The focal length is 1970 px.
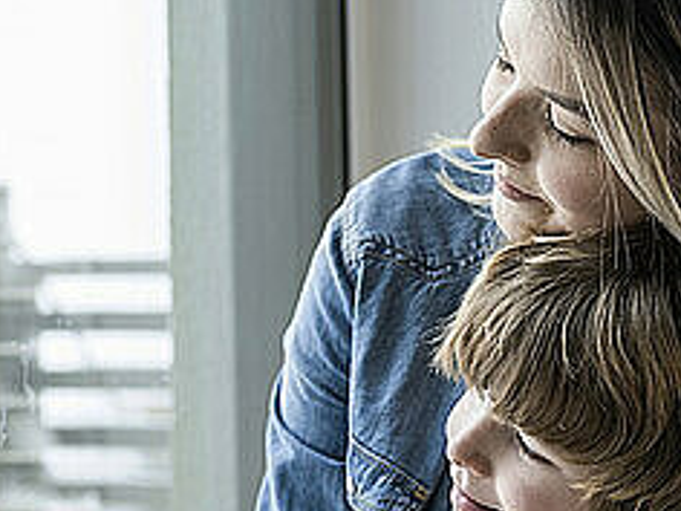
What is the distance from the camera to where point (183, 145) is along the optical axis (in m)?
2.07

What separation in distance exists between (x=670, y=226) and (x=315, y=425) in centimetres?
35

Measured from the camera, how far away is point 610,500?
1196mm

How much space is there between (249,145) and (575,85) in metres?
0.94

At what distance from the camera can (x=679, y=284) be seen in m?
1.20

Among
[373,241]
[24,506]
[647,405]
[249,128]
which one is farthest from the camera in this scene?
[249,128]

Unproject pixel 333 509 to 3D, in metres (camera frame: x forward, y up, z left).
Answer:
(1.38, -0.18, 0.01)

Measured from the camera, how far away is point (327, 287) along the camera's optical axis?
1425 mm

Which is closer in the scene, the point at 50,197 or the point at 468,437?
the point at 468,437

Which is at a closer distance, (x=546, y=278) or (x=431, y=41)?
(x=546, y=278)

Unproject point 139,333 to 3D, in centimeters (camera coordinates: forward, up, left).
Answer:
(197, -8, 20)

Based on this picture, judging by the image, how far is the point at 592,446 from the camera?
1171mm

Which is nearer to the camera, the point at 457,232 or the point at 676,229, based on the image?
the point at 676,229

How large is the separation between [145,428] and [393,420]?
654 millimetres

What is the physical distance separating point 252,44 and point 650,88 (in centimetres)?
99

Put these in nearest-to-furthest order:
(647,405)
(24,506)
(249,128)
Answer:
(647,405), (24,506), (249,128)

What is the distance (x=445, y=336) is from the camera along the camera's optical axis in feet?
4.10

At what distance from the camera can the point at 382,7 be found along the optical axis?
2.31 meters

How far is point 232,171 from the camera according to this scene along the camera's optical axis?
2.09 m

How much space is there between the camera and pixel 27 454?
1.71 m

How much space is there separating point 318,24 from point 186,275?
38 cm

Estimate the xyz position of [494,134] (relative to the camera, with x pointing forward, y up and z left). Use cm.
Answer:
(124, 8, -10)

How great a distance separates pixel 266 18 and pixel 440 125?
0.26 m
